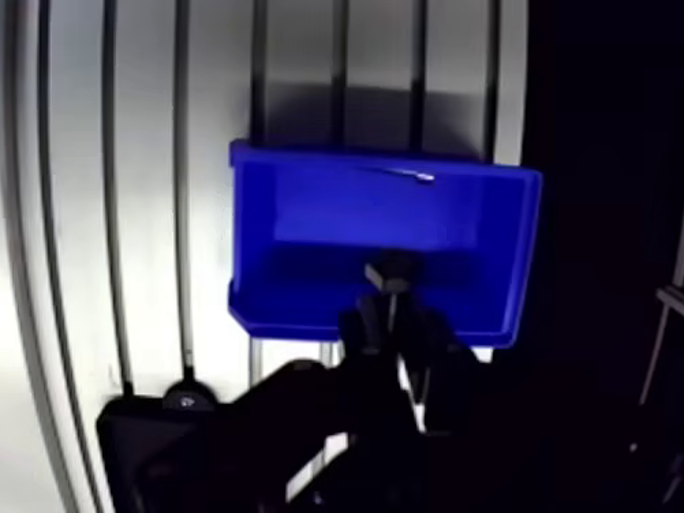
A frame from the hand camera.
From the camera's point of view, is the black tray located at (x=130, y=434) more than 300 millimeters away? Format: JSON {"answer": true}
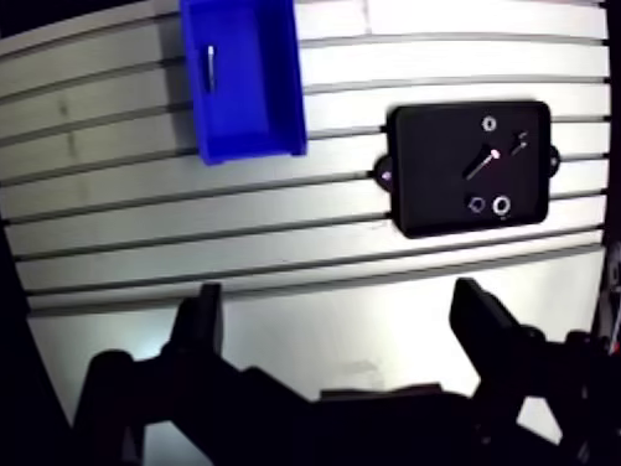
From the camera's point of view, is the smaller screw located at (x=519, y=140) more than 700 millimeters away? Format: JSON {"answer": false}
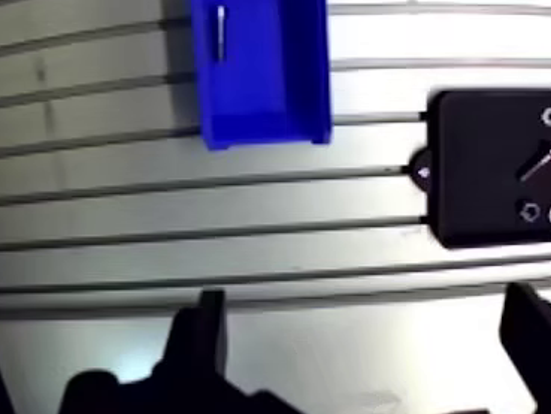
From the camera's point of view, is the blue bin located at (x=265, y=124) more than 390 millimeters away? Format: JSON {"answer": true}
